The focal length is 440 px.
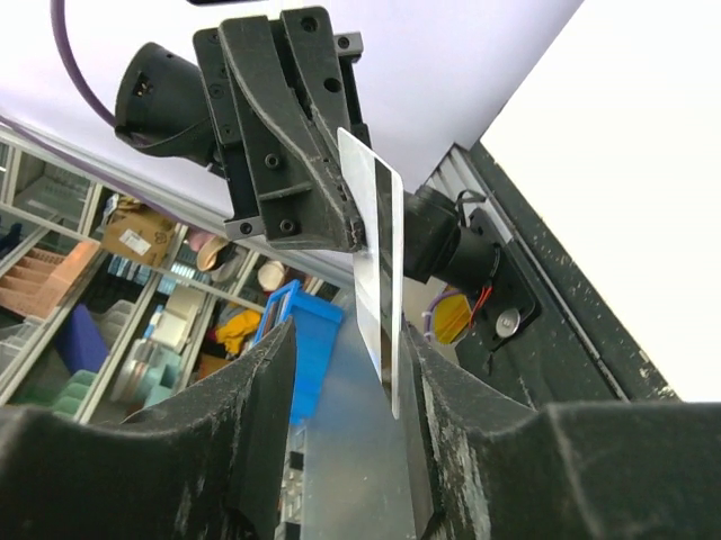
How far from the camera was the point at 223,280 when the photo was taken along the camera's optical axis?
2.568 meters

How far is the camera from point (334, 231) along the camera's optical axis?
0.166 meters

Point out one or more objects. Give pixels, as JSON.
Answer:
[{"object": "silvery credit card", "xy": [377, 264]}]

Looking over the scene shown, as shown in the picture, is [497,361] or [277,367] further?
[497,361]

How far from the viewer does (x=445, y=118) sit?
69.7cm

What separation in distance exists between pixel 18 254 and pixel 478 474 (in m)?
2.675

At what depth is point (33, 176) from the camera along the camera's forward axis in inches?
93.20

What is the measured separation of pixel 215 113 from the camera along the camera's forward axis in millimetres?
201

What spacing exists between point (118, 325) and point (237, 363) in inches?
100.17

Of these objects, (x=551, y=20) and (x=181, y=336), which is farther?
(x=181, y=336)

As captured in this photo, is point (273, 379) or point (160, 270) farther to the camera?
point (160, 270)

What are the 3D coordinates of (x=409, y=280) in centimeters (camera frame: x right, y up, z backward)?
(6.9, -1.2, -66.3)

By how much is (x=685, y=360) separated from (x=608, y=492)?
0.309 meters

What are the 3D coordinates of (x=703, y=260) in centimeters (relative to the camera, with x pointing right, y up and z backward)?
(22.5, 0.8, -28.9)

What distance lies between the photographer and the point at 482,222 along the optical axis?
21.28 inches

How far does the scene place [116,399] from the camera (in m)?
2.035

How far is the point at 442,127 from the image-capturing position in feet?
2.315

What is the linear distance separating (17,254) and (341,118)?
8.412 feet
